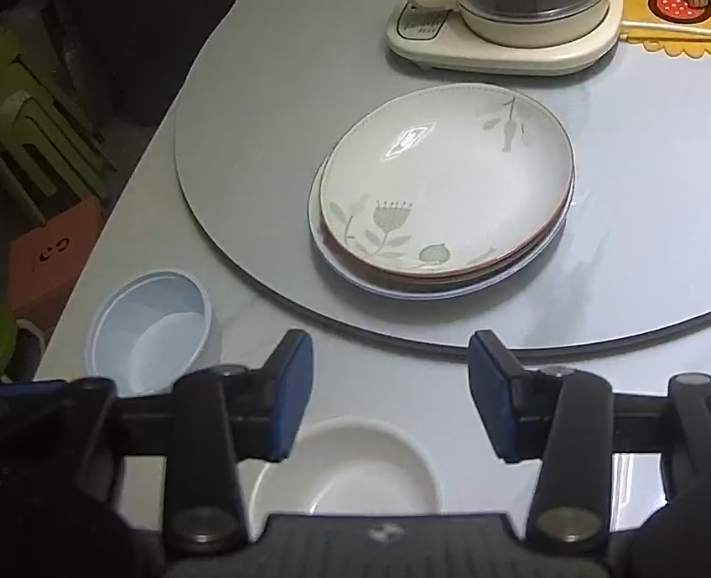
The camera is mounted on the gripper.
<question>Would you say the surface at column 459, row 152 or the surface at column 513, row 334 is farther from the camera?</question>
<answer>The surface at column 459, row 152</answer>
<question>Which has the larger distance to the camera, the surface at column 18, row 356 or the surface at column 44, row 442?</question>
<answer>The surface at column 18, row 356</answer>
<question>Tell me the depth offset from the surface at column 59, row 424 to the surface at column 30, row 31.</question>
<answer>196.0 centimeters</answer>
<question>Range to the surface at column 609, row 118?</question>
<answer>46.8 centimeters</answer>
